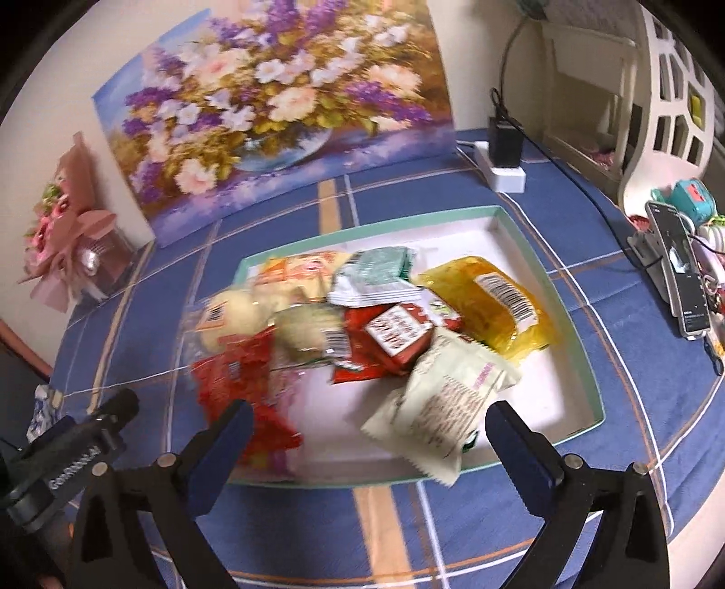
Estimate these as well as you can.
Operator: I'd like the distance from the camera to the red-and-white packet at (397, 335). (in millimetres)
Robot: 190 mm
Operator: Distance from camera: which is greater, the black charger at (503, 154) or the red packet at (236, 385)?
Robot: the black charger
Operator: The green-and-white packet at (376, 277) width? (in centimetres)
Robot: 6.3 cm
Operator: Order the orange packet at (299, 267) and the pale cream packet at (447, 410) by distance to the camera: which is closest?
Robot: the pale cream packet
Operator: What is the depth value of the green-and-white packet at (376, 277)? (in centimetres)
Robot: 20.9 cm
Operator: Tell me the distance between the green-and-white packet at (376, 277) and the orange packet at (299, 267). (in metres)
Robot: 0.078 m
